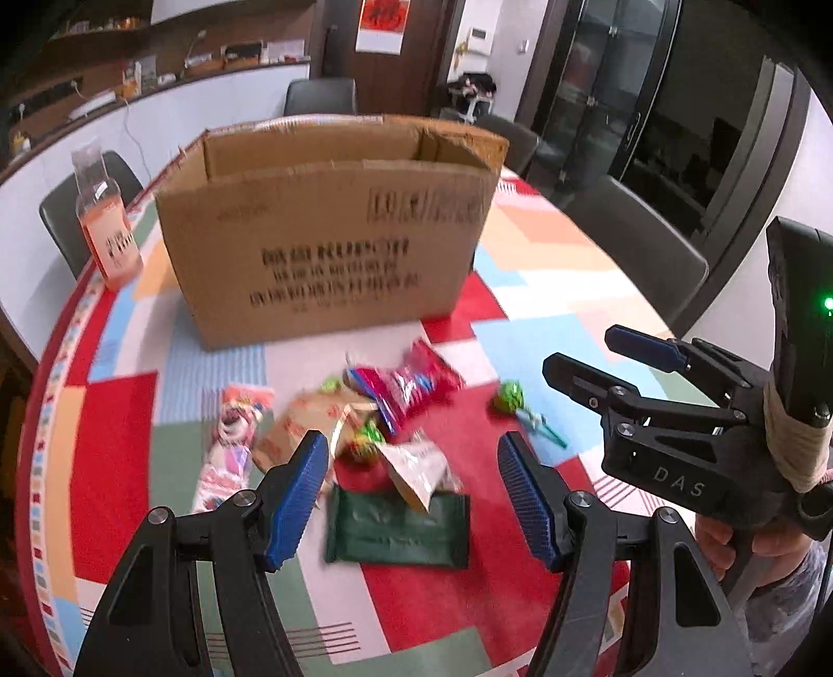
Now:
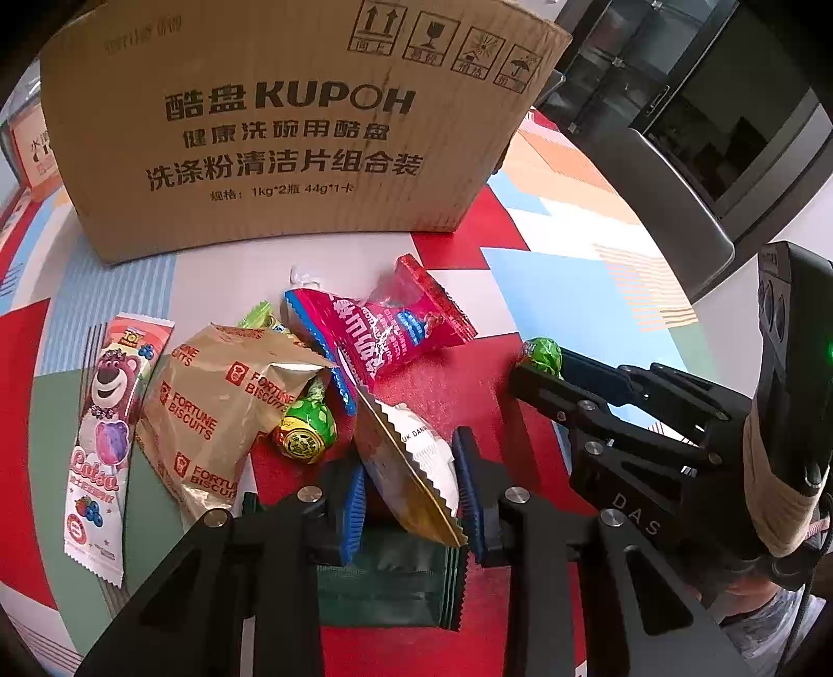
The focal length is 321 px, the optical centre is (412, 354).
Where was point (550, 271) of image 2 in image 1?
[525, 331]
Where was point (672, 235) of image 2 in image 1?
[651, 268]
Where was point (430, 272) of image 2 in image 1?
[434, 347]
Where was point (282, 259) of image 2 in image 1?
[338, 345]
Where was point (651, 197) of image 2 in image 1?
[627, 237]
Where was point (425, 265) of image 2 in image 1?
[431, 342]
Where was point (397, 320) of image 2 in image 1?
[415, 380]
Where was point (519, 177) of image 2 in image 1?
[501, 257]
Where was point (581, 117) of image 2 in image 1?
[569, 164]
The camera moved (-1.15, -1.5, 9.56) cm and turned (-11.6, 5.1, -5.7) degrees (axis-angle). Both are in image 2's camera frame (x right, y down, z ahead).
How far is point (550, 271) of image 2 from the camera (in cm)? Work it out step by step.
In image 1: (525, 331)
Lens distortion: too large to triangulate
Estimated depth ≈ 22.4 cm
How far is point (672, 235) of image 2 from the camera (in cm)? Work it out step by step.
In image 1: (651, 268)
Lens distortion: too large to triangulate
Estimated depth ≈ 41.0 cm
